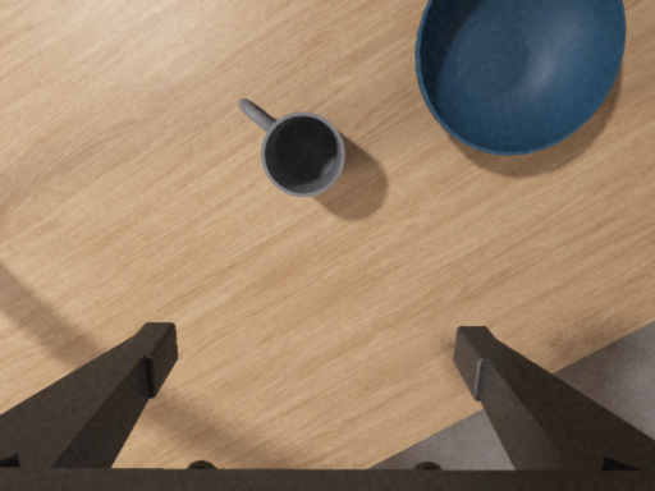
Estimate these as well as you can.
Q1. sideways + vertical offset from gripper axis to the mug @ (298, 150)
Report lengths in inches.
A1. Left: 0.8 in; up: 1.6 in.

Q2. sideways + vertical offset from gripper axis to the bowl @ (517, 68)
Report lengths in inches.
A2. Right: 7.4 in; up: 4.6 in.

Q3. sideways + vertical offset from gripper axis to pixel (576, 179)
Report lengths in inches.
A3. Right: 10.4 in; up: 0.4 in.

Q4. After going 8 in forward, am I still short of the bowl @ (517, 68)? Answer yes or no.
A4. Yes.

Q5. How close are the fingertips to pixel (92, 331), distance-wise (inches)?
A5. 17.2 in.

